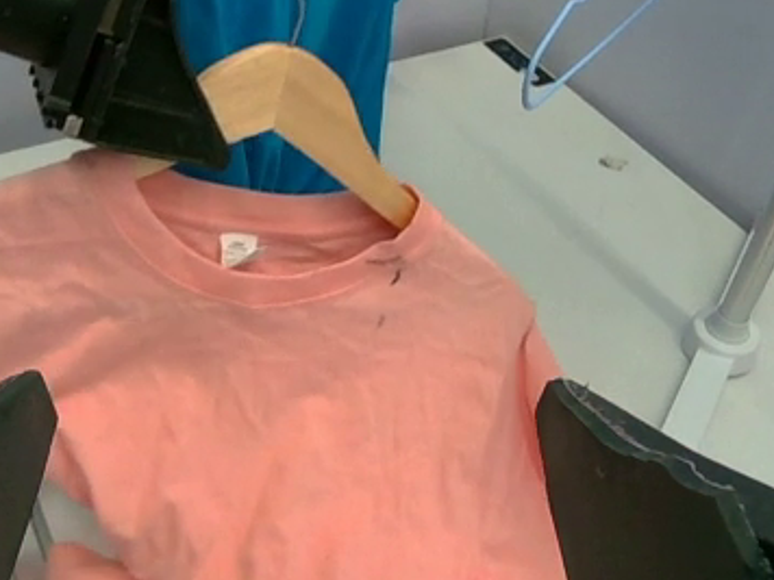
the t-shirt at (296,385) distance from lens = 20.9 in
